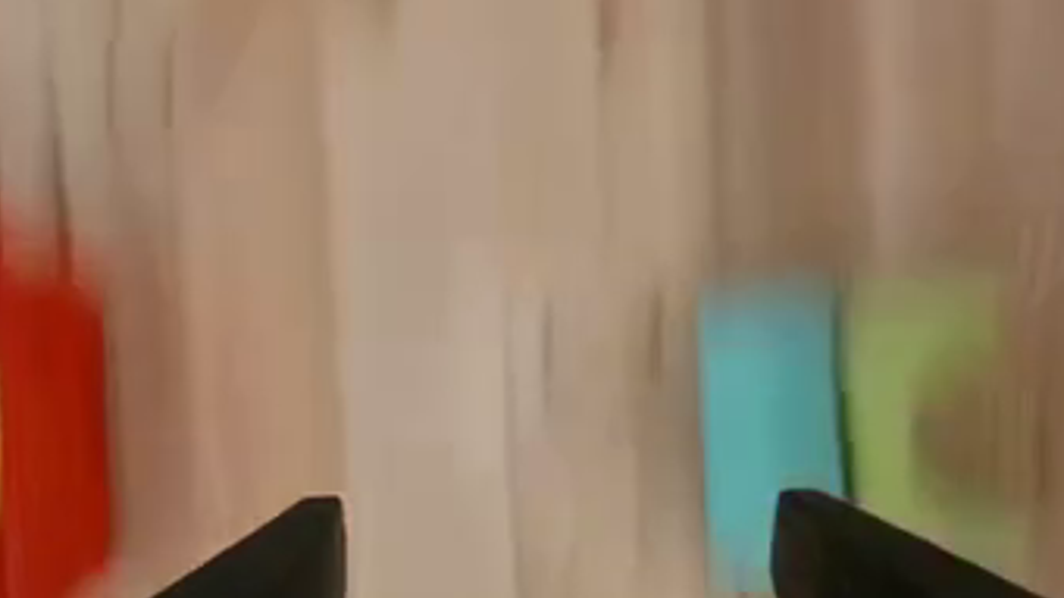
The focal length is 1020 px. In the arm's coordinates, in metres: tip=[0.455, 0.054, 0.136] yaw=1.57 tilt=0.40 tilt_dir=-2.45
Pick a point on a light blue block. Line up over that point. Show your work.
Light blue block: pixel (768, 427)
Going straight down, the gripper lands at: (660, 423)
Gap right in the image ≈ 0.024 m
Gap up in the image ≈ 0.001 m
Image right, in the arm's axes = (cos(yaw), sin(yaw)) = (cos(1.57), sin(1.57)) = (0.001, 1.000)
Image up, in the arm's axes = (-sin(yaw), cos(yaw)) = (-1.000, 0.001)
Move = gap right * image right + gap up * image up = 0.024 * (0.001, 1.000) + 0.001 * (-1.000, 0.001) = (-0.001, 0.024) m
New position = tip + move = (0.455, 0.054) + (-0.001, 0.024) = (0.454, 0.078) m
Distance to move = sqrt((-0.001)^2 + 0.024^2) = 0.024 m
Already lined up (within 0.02 m)? 0.024 >= 0.02, so no
